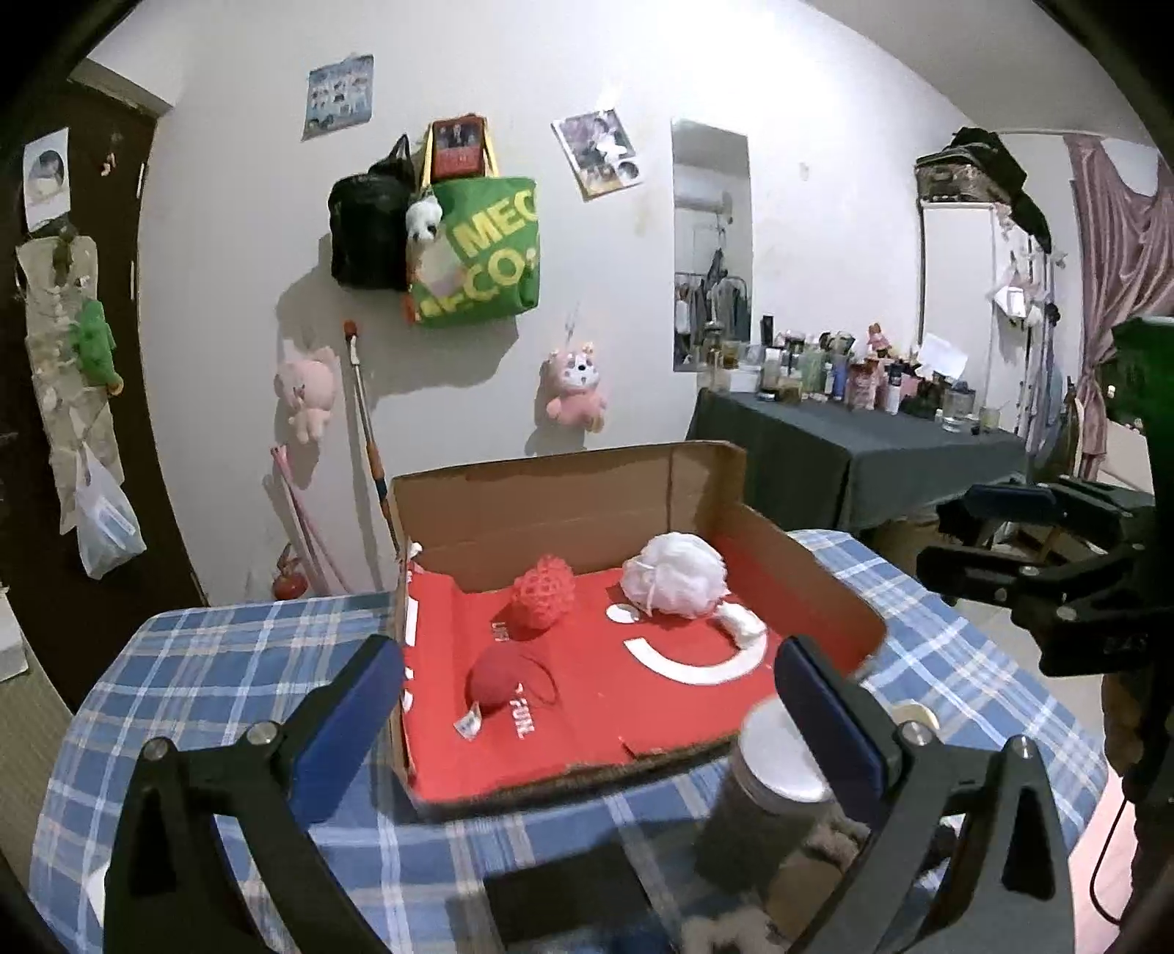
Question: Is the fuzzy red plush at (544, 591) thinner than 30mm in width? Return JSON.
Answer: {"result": false}

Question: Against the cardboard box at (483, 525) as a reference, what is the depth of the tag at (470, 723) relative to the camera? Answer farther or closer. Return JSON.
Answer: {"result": "closer"}

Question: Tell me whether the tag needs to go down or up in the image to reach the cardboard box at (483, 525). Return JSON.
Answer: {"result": "up"}

